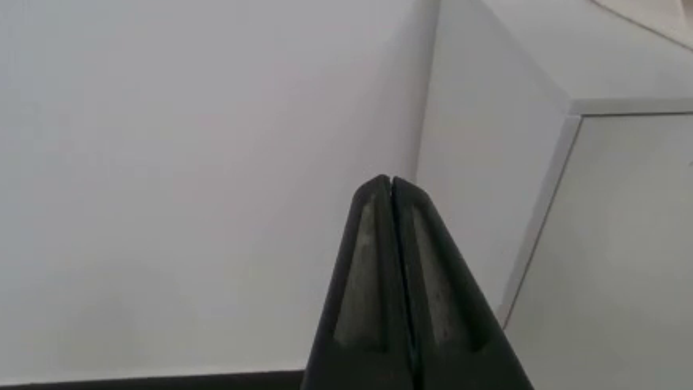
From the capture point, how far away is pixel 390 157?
0.642 m

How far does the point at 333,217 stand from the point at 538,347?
0.319m

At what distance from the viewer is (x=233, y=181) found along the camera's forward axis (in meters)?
0.646

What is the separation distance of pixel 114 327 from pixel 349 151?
48.6cm

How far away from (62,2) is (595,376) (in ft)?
2.116

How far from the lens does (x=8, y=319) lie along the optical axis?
772 mm

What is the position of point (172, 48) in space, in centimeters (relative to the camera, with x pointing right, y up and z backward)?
(-17.9, 15.1, -53.5)

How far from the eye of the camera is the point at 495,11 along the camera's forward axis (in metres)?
0.410

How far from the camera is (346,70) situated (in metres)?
0.567

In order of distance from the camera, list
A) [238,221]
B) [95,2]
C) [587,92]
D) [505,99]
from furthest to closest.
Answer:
[238,221] > [95,2] > [505,99] > [587,92]

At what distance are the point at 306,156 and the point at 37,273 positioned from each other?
42.5cm

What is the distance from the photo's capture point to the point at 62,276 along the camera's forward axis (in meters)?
0.725

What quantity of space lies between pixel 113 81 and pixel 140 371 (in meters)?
0.553

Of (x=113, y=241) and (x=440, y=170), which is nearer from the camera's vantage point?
(x=440, y=170)

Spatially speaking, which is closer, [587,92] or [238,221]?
[587,92]

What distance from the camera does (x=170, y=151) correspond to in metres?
0.611

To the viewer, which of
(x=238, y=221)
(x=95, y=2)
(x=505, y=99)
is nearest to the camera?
(x=505, y=99)

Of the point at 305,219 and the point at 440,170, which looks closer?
the point at 440,170

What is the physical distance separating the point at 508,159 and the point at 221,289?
517mm

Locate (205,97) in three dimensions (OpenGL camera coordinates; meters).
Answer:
(-0.156, 0.107, -0.572)

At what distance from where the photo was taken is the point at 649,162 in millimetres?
344

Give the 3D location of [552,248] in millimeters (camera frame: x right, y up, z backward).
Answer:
(155, -40, -385)

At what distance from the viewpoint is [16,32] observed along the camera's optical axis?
509mm
